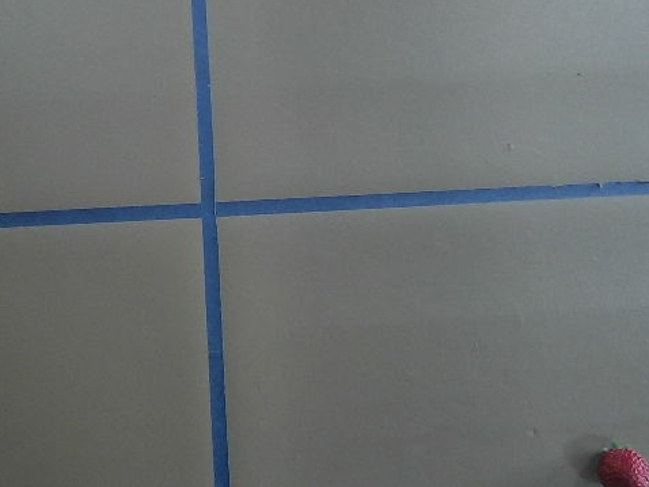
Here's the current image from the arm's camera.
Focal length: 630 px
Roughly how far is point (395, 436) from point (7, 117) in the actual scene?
33.2 cm
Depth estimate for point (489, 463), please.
42.1 cm
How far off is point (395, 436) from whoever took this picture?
41.7 cm
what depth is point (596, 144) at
44.6 cm
